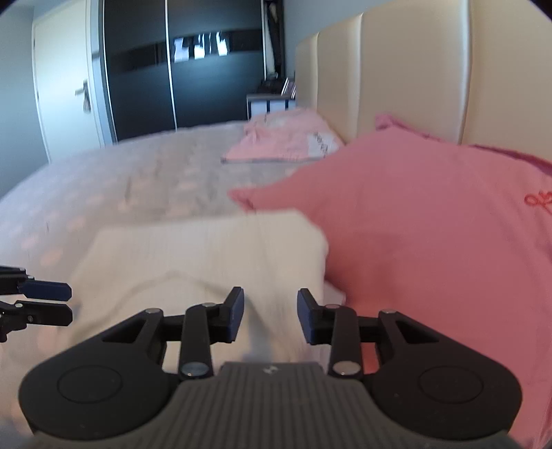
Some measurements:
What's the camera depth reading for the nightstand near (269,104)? 1.62 metres
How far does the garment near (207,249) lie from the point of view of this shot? 0.25 metres
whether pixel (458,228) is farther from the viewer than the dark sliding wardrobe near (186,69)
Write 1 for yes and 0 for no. 0
